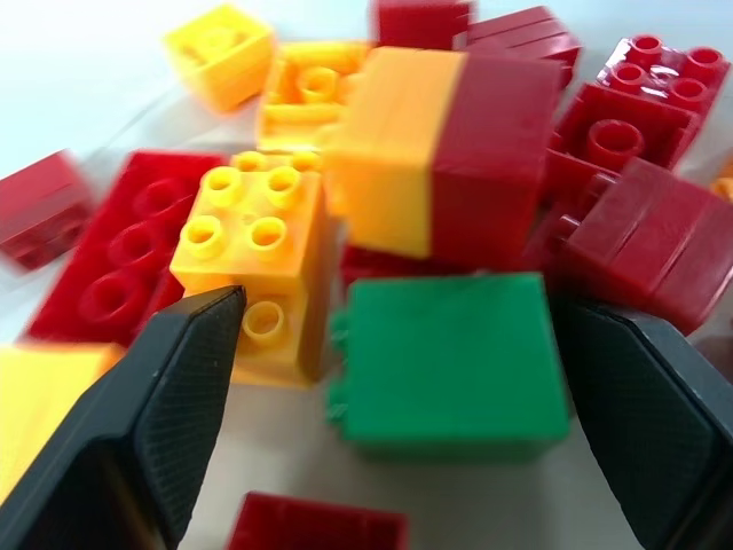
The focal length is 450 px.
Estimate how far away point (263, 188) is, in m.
0.106
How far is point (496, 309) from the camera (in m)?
0.087
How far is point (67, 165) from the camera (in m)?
0.144
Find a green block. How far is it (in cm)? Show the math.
Location: (451, 377)
Endpoints: (343, 375), (559, 366)
Size in pixels = √((559 − 343)² + (375 − 366)²) = 216 px
Physical size ≈ 3.9 cm
Depth = focal length × physical size / size in pixels = 450 × 3.9 / 216 = 8.1 cm
